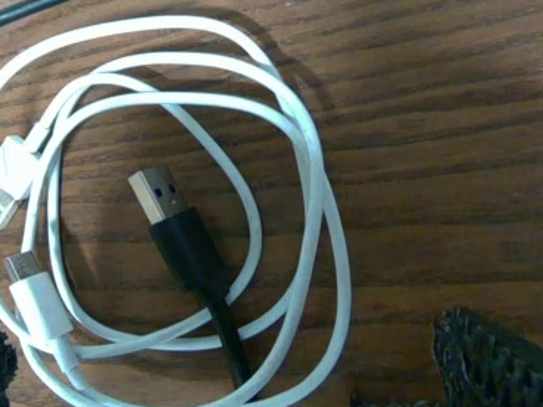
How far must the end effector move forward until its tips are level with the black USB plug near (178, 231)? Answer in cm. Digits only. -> 2.6
